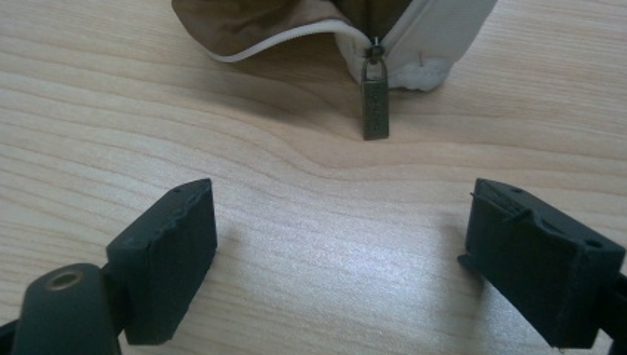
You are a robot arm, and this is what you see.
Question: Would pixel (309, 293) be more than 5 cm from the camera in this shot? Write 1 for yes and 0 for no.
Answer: 1

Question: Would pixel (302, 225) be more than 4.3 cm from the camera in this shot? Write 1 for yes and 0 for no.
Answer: 1

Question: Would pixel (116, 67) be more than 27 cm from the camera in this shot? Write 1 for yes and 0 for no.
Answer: 0

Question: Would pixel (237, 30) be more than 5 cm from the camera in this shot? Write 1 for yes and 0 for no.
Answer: 1

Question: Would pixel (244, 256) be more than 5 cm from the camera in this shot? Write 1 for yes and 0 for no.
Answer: 1

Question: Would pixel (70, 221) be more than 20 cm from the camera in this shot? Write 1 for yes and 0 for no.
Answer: 0

